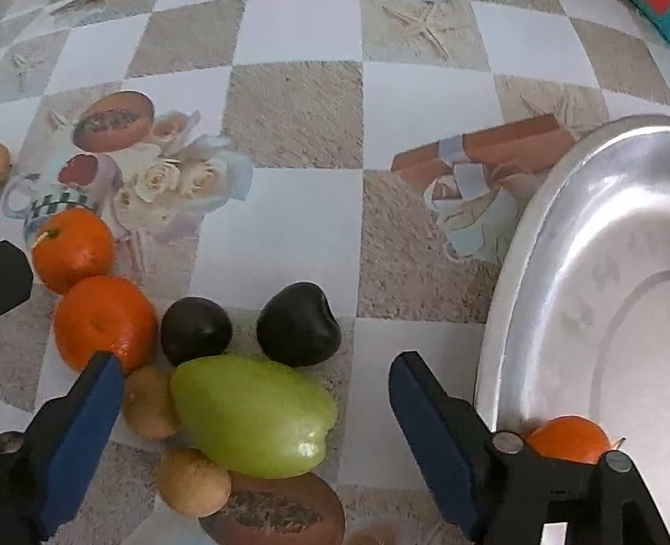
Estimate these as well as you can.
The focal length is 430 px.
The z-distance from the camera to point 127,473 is 140 millimetres.
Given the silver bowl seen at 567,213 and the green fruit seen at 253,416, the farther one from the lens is the silver bowl.
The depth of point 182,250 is 170 millimetres.
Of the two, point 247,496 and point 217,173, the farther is point 217,173.
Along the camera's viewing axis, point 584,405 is 141 millimetres out.
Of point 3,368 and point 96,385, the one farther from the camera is point 3,368.
